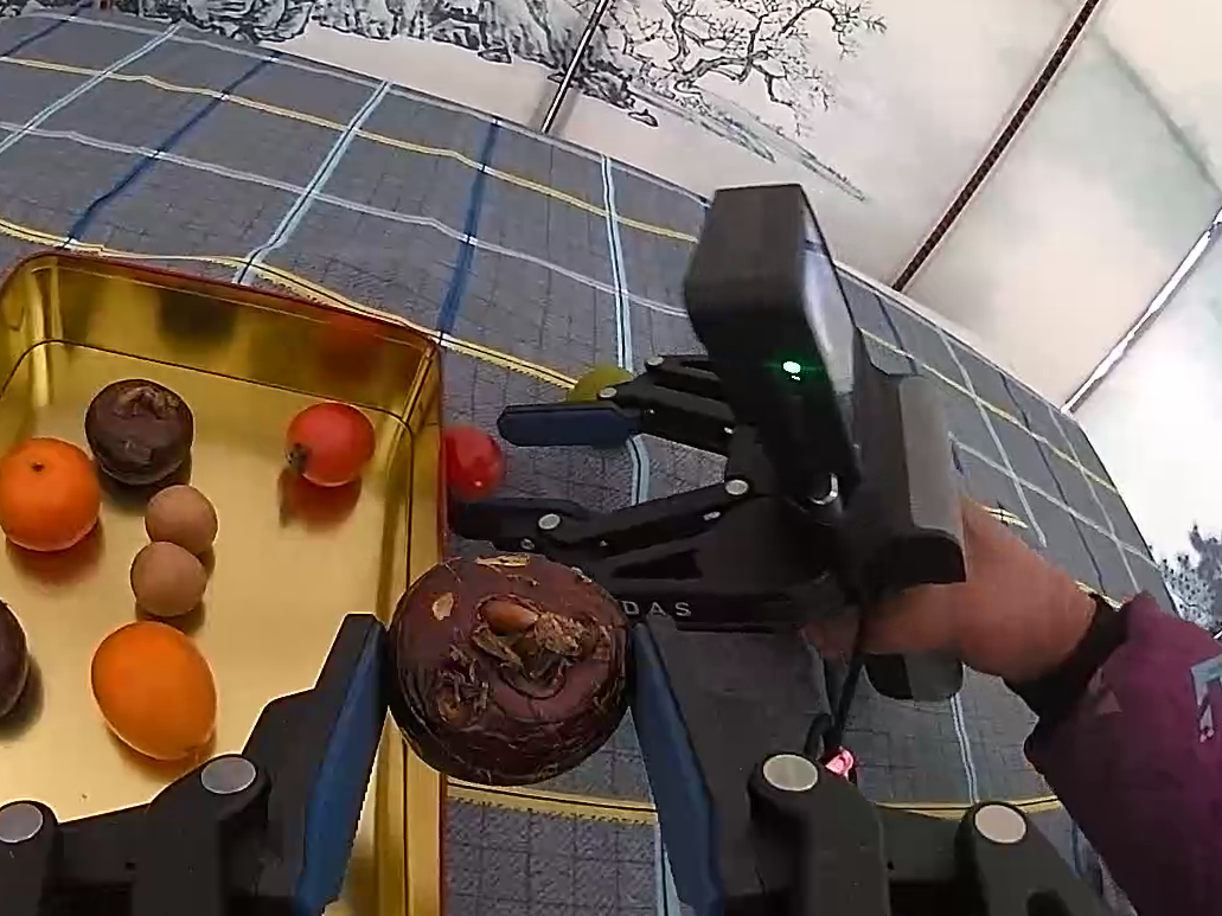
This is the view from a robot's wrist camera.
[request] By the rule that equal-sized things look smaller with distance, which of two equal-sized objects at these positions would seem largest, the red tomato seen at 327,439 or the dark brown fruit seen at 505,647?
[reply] the dark brown fruit
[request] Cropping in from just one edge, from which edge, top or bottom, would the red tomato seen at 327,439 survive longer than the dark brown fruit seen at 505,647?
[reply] bottom
